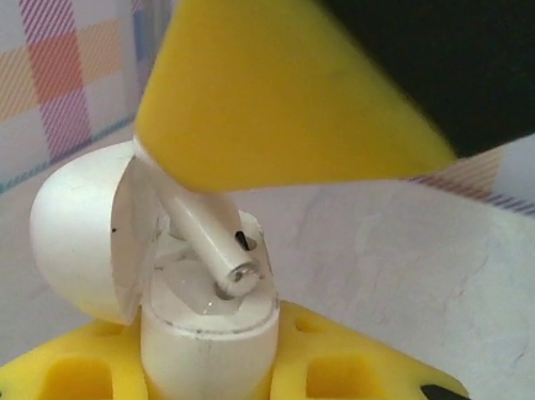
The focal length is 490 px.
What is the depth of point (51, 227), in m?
0.065
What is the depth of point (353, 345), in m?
0.069
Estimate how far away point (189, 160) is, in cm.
6.7
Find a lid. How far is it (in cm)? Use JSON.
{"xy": [96, 211], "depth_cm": 6.3}
